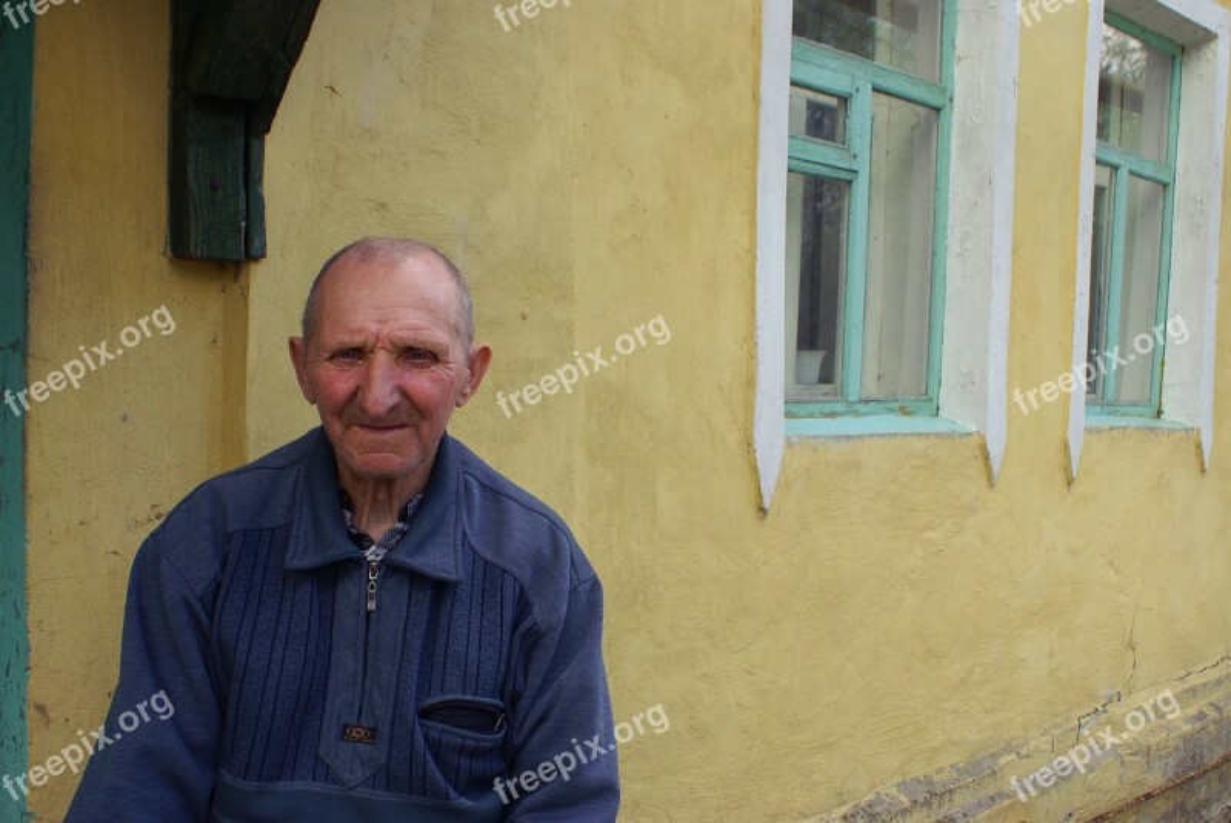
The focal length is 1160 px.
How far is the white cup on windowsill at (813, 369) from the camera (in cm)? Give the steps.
Edges: (811, 350), (811, 385)
Real size ≈ 11.4 cm
Apparent size = 385 - 350 = 35 px
Depth = focal length × real size / apparent size = 1160 × 11.4 / 35 = 377.8 cm
